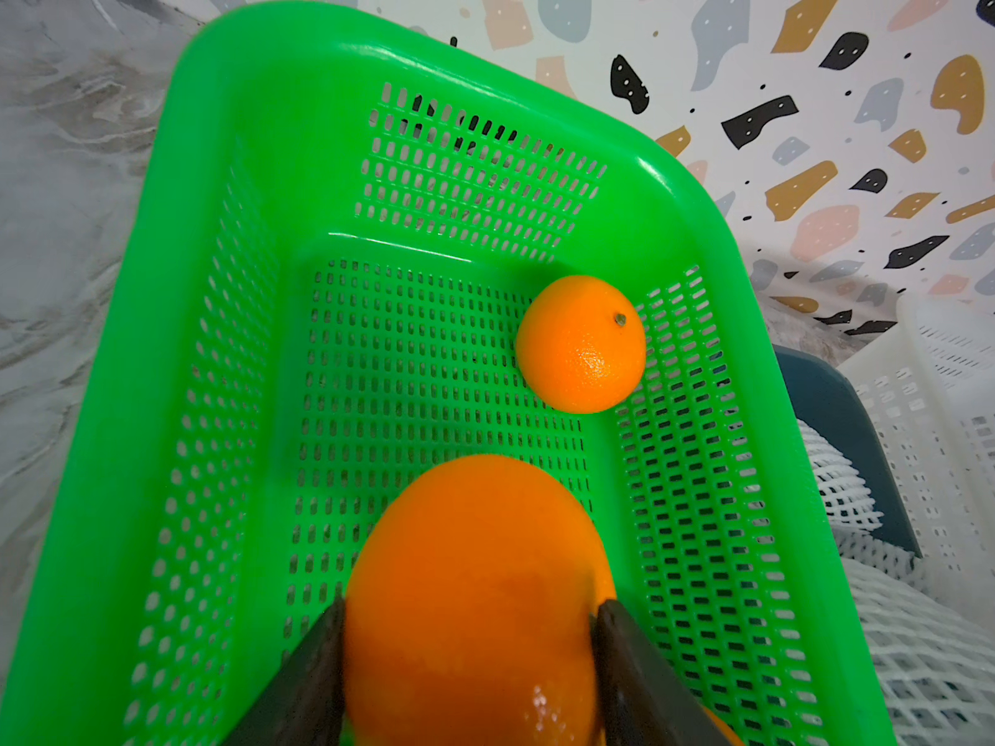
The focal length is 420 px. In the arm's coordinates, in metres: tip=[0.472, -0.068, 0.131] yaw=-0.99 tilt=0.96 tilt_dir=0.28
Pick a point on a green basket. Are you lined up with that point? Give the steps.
Green basket: pixel (377, 188)
Going straight down, the gripper lands at: (467, 624)
Gap right in the picture ~ -0.024 m
Gap up in the picture ~ 0.186 m
Picture right, in the arm's axes = (cos(yaw), sin(yaw)) = (cos(-0.99), sin(-0.99)) = (0.549, -0.836)
Picture up, in the arm's axes = (-sin(yaw), cos(yaw)) = (0.836, 0.549)
Move = gap right * picture right + gap up * picture up = -0.024 * (0.549, -0.836) + 0.186 * (0.836, 0.549) = (0.142, 0.122) m
Goal = tip + move = (0.472, -0.068) + (0.142, 0.122) = (0.614, 0.054) m
Length of the move = sqrt(0.142**2 + 0.122**2) = 0.187 m
Lined up (within 0.02 m)? 0.187 >= 0.02, so no
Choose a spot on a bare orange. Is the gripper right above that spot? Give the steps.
Bare orange: pixel (580, 337)
Going straight down, the gripper lands at: (467, 624)
Gap right in the picture ~ 0.085 m
Gap up in the picture ~ 0.117 m
Picture right, in the arm's axes = (cos(yaw), sin(yaw)) = (cos(-0.99), sin(-0.99)) = (0.549, -0.836)
Picture up, in the arm's axes = (-sin(yaw), cos(yaw)) = (0.836, 0.549)
Move = gap right * picture right + gap up * picture up = 0.085 * (0.549, -0.836) + 0.117 * (0.836, 0.549) = (0.144, -0.007) m
Goal = tip + move = (0.472, -0.068) + (0.144, -0.007) = (0.616, -0.075) m
Length of the move = sqrt(0.144**2 + (-0.007)**2) = 0.144 m
Lined up (within 0.02 m)? 0.144 >= 0.02, so no
